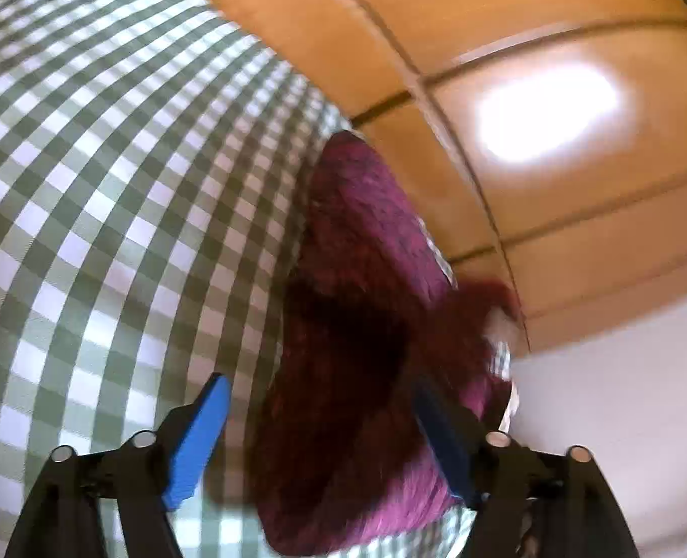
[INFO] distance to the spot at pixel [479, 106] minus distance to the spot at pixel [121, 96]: 248 millimetres.
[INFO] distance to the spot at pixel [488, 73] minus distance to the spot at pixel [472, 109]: -52 millimetres.
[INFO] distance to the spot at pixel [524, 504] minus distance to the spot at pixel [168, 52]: -116 millimetres.
